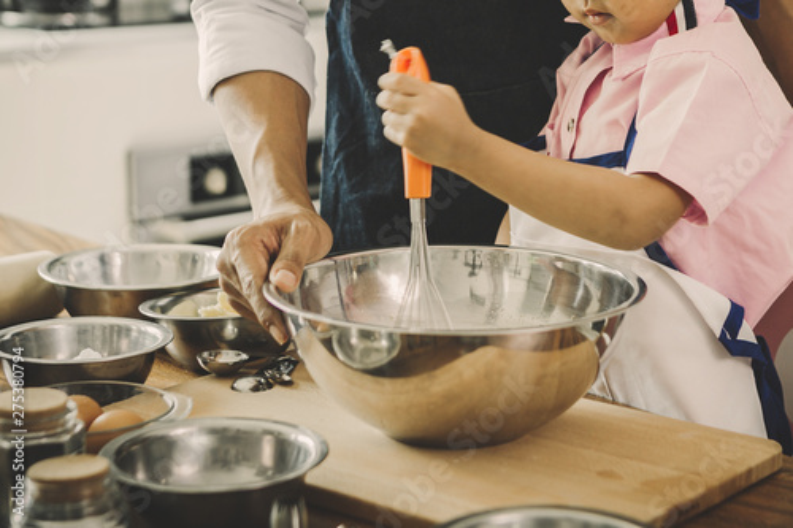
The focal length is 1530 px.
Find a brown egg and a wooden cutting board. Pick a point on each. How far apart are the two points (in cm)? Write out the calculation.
Brown egg: at (110, 427), depth: about 119.6 cm
Wooden cutting board: at (509, 471), depth: about 121.2 cm
Offset in the image plane: about 31.6 cm
Depth offset = 121.2 - 119.6 = 1.6 cm
Distance = sqrt(offset in the image plane^2 + depth offset^2) = sqrt(31.6^2 + 1.6^2) = 31.6 cm
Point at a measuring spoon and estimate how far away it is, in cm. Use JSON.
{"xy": [222, 362], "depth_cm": 141.9}
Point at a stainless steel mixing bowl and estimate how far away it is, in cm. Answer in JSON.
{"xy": [471, 360], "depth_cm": 116.3}
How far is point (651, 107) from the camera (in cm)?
147.6
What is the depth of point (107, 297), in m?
1.556
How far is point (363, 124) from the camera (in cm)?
185.1
